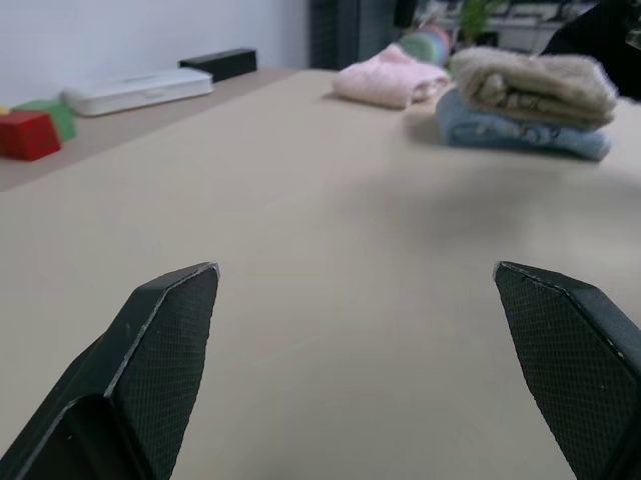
the folded blue towel at (521, 133) distance to camera: 40 cm.
distance from camera to pixel (200, 347): 9 cm.
how much farther pixel (118, 115) is than pixel (446, 104): 8 cm.
camera-nearest of pixel (426, 135) and pixel (619, 317): Pixel (619, 317).
range to pixel (155, 427): 6 cm.
camera-to-pixel (599, 369) distance: 6 cm.
real distance the folded blue towel at (521, 133) to pixel (426, 135): 10 cm.
